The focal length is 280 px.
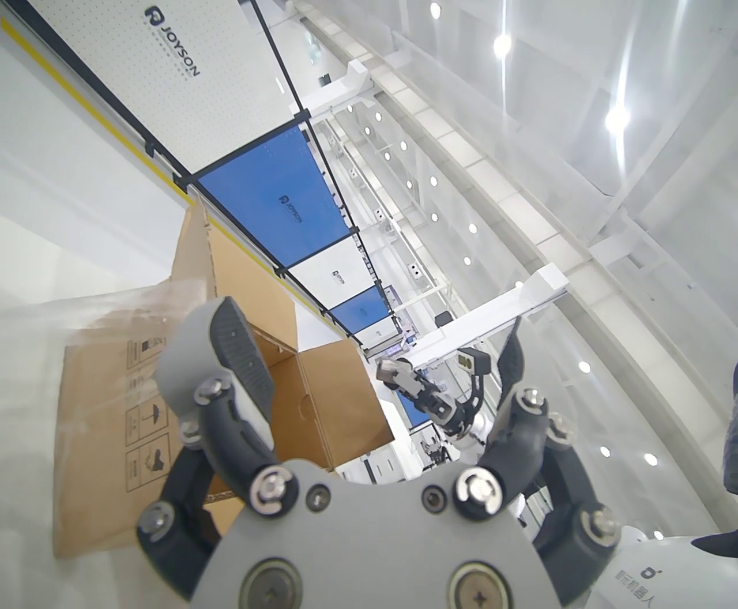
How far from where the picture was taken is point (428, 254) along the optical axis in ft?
26.45

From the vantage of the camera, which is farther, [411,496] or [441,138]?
[441,138]

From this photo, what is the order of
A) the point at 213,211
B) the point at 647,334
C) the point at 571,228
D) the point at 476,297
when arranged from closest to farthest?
the point at 213,211
the point at 647,334
the point at 571,228
the point at 476,297

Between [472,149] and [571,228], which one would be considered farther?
[472,149]

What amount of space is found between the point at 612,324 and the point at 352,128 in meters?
8.37

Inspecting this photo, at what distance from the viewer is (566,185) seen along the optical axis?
4659mm

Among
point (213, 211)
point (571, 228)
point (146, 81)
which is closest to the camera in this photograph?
point (146, 81)

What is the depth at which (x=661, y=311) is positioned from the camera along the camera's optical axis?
13.821ft

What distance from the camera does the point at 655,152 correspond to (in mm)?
3270

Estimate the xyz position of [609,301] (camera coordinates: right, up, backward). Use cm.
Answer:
(399.9, 5.9, -455.8)

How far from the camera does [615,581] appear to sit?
296mm

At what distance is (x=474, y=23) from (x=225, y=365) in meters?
6.91

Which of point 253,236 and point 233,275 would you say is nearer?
point 233,275

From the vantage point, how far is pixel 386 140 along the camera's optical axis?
26.251 feet

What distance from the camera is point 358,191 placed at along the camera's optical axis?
7918 mm

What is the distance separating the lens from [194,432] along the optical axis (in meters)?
0.08

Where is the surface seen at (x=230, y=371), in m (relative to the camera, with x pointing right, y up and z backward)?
(-0.044, -0.020, -0.083)

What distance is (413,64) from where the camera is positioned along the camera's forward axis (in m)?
6.29

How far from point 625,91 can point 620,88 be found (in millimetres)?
75

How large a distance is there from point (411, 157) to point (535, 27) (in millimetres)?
4225

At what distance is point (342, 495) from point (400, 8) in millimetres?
8606

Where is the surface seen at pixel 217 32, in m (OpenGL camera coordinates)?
(-0.976, 1.666, -1.544)

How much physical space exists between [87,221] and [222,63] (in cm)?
133.1
